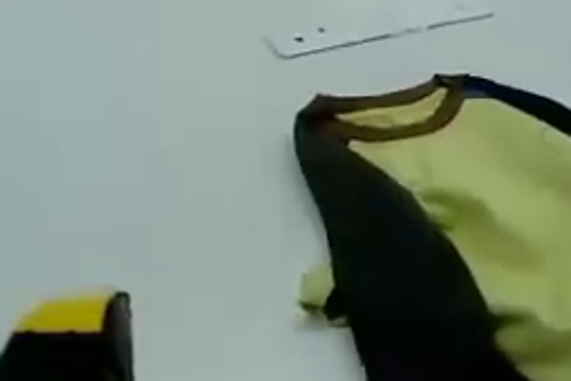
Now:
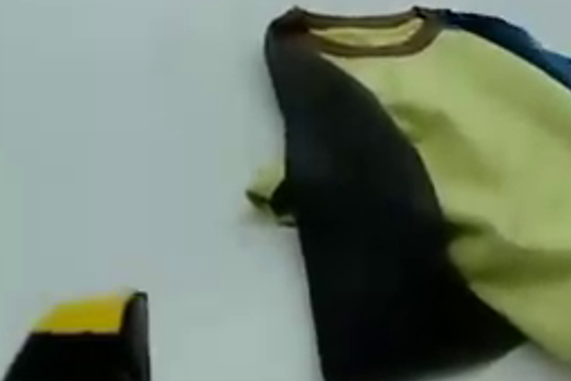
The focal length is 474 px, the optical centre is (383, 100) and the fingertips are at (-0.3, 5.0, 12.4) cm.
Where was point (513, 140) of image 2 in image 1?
[546, 217]
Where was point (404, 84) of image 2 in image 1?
[434, 167]
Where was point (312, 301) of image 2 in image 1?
out of view
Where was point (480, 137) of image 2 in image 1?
[513, 219]
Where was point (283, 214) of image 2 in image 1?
[335, 317]
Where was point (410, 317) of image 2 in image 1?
out of view
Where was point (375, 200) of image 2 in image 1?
[419, 295]
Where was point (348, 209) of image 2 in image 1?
[397, 312]
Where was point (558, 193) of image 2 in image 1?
out of view
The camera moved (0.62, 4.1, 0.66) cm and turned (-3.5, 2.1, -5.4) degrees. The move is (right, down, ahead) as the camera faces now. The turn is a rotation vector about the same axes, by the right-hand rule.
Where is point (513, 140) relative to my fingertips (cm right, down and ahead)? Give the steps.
In image 1: (546, 217)
Lens distortion: too large to triangulate
Depth: about 29.1 cm
Right of the camera: about 8.2 cm
Down from the camera: about 2.5 cm
Offset = (right, down, depth) - fingertips = (8.2, 2.5, 29.1) - (-0.3, 5.0, 12.4) = (8.5, -2.5, 16.7) cm
Would the fingertips close on that exact spot? no
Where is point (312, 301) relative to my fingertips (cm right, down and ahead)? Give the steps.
In image 1: out of view, so can't triangulate
Depth: about 19.9 cm
Right of the camera: about -3.2 cm
Down from the camera: about 9.1 cm
Offset = (right, down, depth) - fingertips = (-3.2, 9.1, 19.9) - (-0.3, 5.0, 12.4) = (-2.9, 4.1, 7.5) cm
Would the fingertips close on that exact spot? no
